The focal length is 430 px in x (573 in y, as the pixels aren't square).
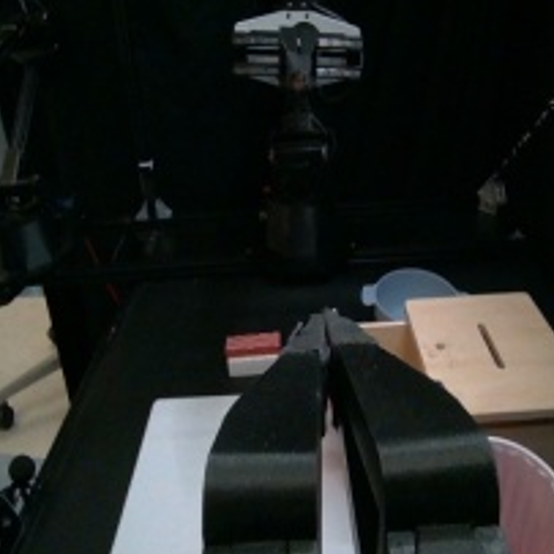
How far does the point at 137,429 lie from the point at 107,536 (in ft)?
0.345

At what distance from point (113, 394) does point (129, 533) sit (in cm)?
16.8

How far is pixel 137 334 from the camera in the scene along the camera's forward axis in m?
0.626

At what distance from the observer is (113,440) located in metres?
0.490

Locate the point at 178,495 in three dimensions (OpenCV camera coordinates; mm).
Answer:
(-98, 163, 429)

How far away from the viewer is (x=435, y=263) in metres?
0.728

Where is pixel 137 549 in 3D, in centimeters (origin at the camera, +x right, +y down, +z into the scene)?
(-12.6, 18.6, 39.1)

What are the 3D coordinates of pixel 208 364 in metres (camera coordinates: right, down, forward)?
(-0.089, 0.087, 0.571)

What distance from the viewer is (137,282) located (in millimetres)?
731

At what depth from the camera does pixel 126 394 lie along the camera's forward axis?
1.772 feet

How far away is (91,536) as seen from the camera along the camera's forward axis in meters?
0.407

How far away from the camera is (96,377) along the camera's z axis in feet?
1.859

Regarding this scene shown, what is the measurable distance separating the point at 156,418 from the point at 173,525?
11.8cm

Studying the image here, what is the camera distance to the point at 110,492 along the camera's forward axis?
0.441 m

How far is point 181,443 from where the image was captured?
0.475 m

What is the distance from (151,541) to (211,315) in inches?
11.36
